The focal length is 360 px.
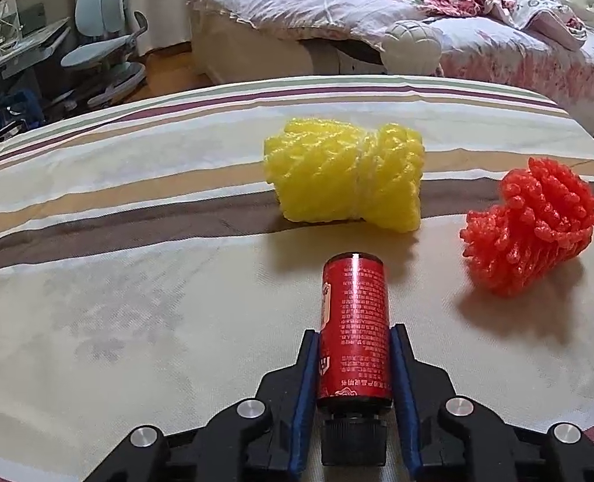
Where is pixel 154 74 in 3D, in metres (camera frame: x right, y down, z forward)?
(-0.985, -1.099, 2.070)

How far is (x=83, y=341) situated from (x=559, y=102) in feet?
3.660

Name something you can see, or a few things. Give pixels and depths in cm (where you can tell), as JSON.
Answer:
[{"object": "yellow foam net", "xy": [346, 176]}, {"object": "striped tablecloth", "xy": [116, 280], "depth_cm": 15.5}, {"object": "orange-red foam net", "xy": [533, 225]}, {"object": "black cap", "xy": [354, 441], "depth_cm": 8.9}]

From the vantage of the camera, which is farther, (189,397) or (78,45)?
(78,45)

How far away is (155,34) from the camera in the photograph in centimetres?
216.3

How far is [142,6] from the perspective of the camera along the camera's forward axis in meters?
1.949

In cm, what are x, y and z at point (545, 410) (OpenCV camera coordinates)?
(9.1, 6.4, 9.9)

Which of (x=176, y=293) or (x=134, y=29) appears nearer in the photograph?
(x=176, y=293)

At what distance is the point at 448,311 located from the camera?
0.437 ft

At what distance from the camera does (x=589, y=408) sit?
0.094 metres

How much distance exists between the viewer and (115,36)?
177.9 cm

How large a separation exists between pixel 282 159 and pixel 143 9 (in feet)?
8.816

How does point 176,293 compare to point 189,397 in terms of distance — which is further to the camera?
point 176,293

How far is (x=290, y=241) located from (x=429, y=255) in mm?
64

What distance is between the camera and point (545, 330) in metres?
0.121

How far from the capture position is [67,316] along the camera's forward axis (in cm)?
14.3

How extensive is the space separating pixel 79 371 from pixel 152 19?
8.964 ft

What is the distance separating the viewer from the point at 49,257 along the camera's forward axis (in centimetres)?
16.9
